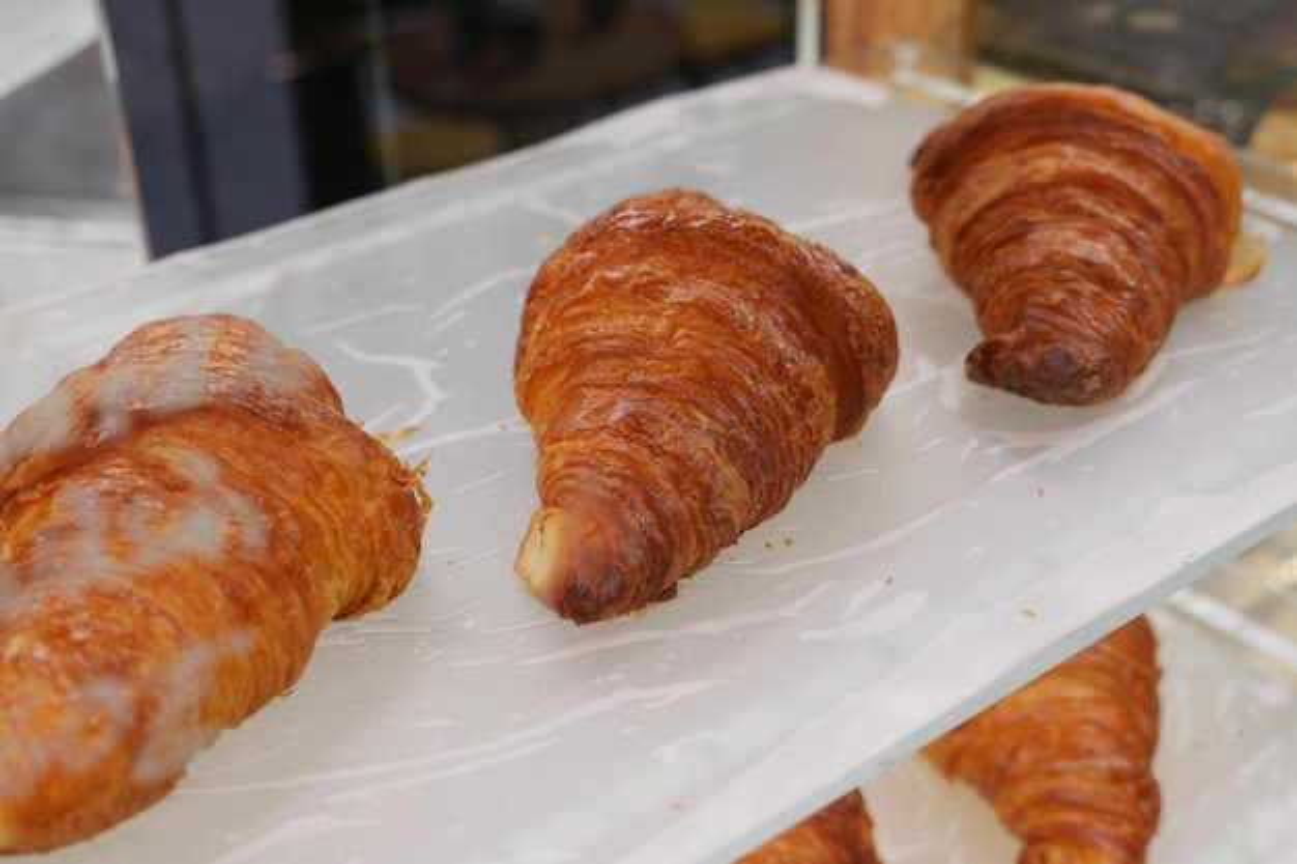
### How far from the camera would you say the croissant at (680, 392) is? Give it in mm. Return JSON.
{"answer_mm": 573}

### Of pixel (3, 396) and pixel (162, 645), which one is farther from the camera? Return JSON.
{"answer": "pixel (3, 396)"}

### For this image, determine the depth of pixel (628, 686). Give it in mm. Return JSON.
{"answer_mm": 555}

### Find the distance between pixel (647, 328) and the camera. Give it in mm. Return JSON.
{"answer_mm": 589}

